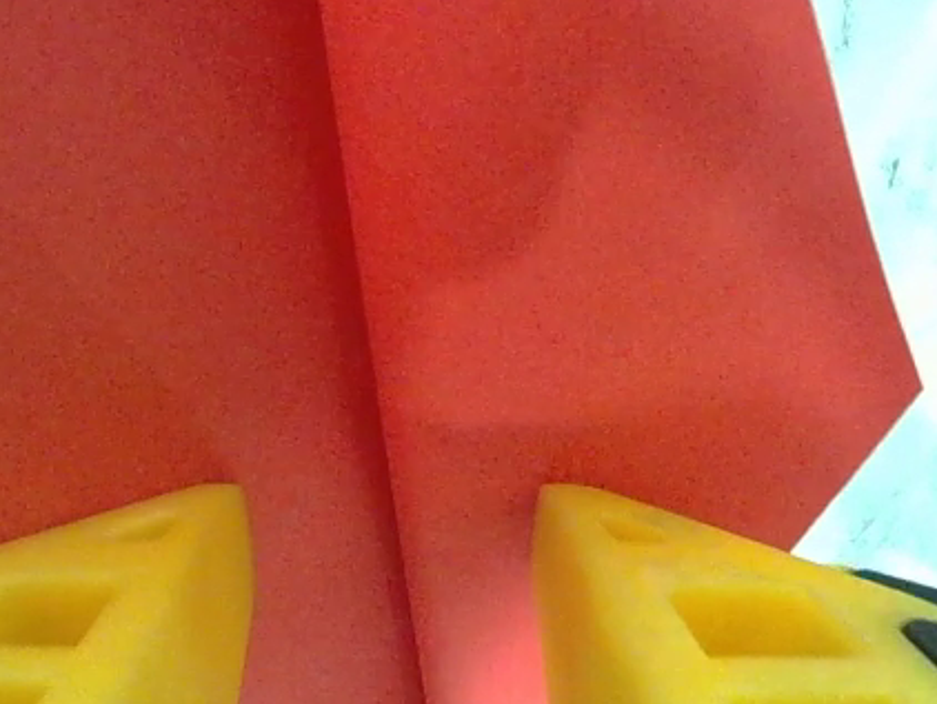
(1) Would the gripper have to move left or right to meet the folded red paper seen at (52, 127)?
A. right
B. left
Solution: B
